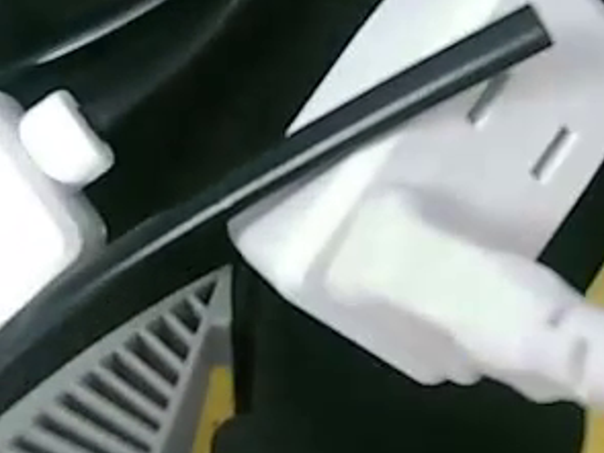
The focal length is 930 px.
1. is point <252, 232> nearer to camera compared to point <492, 417>
Answer yes or no.
Yes.
